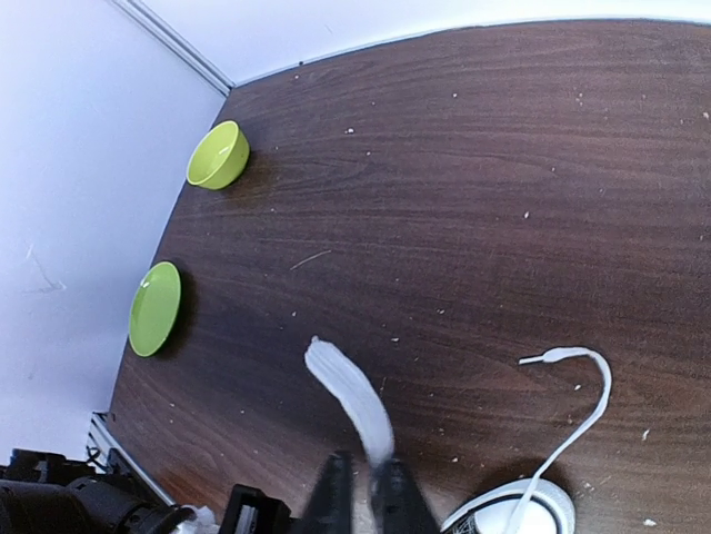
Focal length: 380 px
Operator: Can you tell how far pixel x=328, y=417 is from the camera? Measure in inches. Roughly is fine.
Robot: 13
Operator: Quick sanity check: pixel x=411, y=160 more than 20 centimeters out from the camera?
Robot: Yes.
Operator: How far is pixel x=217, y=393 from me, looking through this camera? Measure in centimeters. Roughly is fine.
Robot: 41
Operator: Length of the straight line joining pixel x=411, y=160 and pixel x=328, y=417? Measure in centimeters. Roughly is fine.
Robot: 27
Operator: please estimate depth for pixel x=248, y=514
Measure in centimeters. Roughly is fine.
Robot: 15
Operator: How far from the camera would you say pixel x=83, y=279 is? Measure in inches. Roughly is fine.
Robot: 21
